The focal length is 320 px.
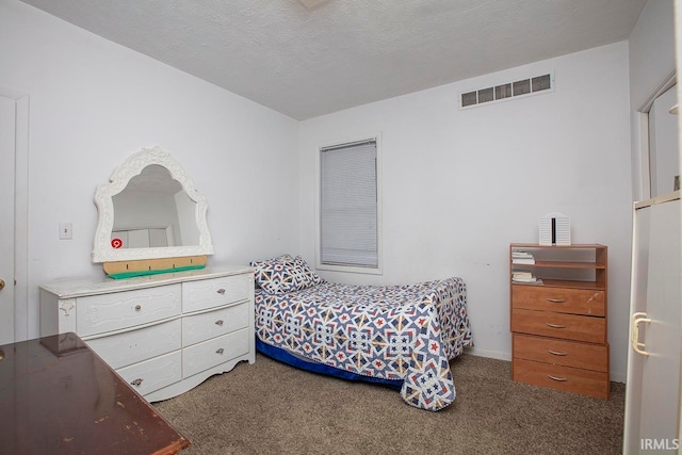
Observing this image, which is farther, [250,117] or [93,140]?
[250,117]

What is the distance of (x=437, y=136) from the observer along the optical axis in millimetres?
3252

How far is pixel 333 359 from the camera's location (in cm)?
246

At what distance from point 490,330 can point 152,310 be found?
9.27ft

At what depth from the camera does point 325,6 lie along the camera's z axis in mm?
2047

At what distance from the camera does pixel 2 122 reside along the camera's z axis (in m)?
1.92

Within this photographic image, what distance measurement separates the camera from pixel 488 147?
9.84 feet

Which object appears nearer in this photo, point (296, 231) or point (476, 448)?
point (476, 448)

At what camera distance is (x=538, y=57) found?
8.83 feet

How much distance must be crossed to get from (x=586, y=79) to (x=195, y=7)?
301cm

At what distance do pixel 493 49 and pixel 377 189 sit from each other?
166cm

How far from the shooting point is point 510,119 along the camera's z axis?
2.90 meters

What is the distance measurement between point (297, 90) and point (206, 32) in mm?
1110

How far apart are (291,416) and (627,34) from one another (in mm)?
3639

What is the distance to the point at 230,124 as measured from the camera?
328 centimetres

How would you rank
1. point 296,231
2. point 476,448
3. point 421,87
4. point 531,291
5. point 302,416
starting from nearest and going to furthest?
point 476,448 < point 302,416 < point 531,291 < point 421,87 < point 296,231

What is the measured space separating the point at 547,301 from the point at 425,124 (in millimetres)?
1997

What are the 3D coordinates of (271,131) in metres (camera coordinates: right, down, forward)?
(-0.83, -1.14, 3.77)

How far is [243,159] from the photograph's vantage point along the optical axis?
3.42 metres

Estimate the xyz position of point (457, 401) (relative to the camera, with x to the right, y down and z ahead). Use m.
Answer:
(0.81, 1.20, 2.19)

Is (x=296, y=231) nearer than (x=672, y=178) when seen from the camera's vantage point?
No

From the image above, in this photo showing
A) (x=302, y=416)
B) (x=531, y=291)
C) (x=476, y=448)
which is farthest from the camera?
(x=531, y=291)

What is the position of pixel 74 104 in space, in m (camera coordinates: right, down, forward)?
(-1.85, -0.85, 2.20)
